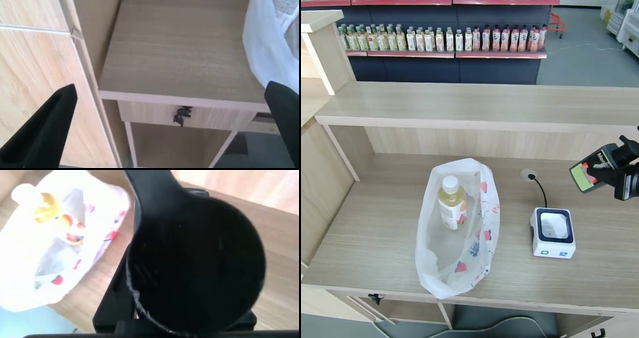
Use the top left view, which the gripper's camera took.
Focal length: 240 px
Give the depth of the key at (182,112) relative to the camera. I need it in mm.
I'd estimate 506 mm.
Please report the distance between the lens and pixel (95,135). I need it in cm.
It's 72.3 cm away.
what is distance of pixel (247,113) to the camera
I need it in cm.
I'd estimate 51.6 cm.
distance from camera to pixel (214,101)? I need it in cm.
Roughly 46.3 cm.
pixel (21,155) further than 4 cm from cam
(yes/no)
yes
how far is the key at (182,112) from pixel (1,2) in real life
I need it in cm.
~36.6 cm
